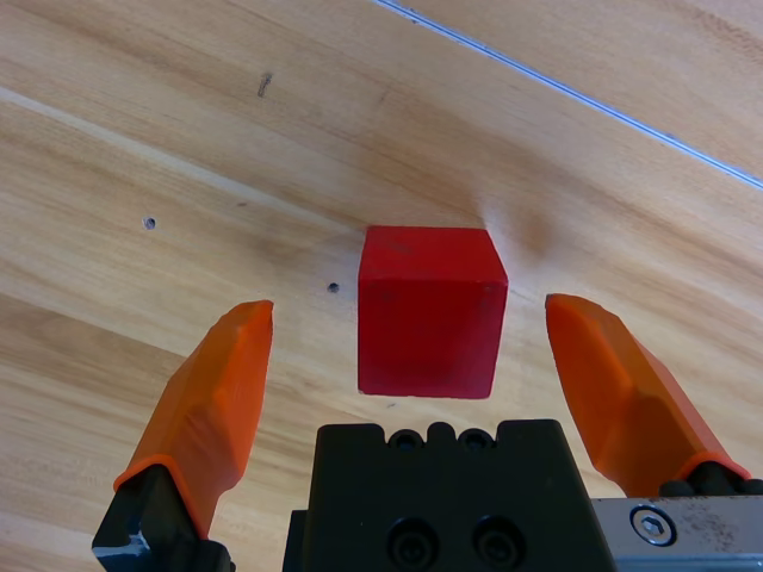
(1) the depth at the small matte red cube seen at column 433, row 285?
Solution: 123 millimetres
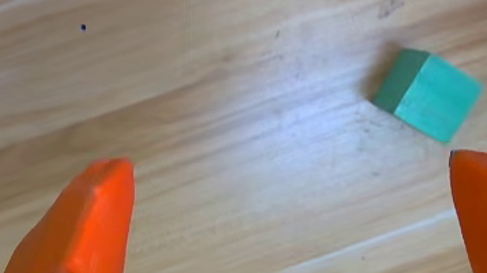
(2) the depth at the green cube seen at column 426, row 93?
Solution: 303 millimetres
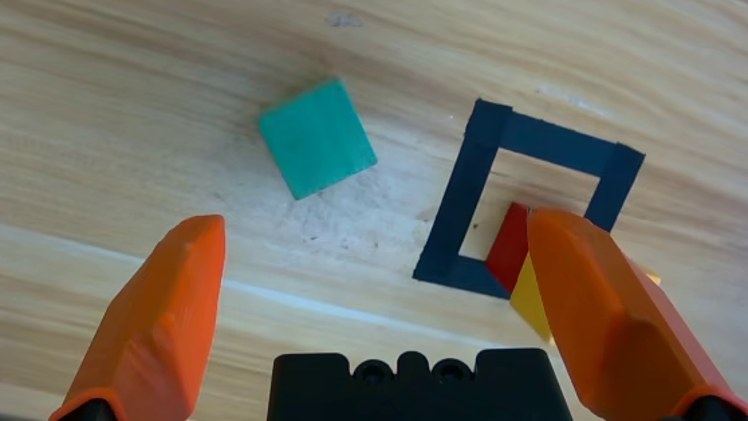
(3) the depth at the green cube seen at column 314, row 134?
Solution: 225 millimetres
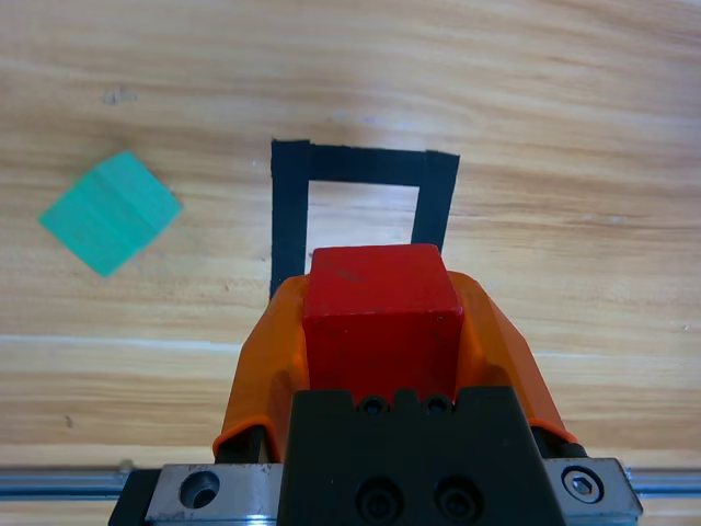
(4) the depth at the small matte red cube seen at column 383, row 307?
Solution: 108 millimetres
